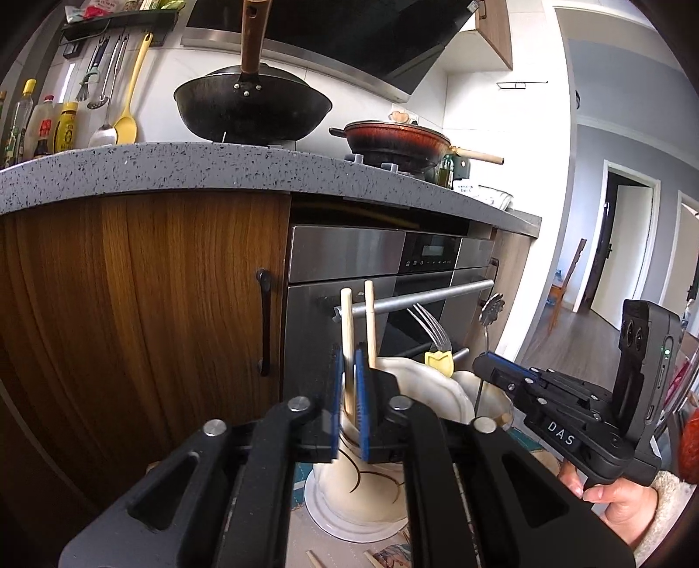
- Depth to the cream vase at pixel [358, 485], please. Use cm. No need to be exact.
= 12
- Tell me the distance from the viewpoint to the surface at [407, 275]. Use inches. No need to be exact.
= 18
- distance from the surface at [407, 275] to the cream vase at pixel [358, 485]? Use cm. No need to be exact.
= 39
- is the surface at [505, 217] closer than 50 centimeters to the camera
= No.
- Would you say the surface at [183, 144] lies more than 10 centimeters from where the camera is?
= Yes.
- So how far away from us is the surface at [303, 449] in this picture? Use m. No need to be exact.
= 0.06
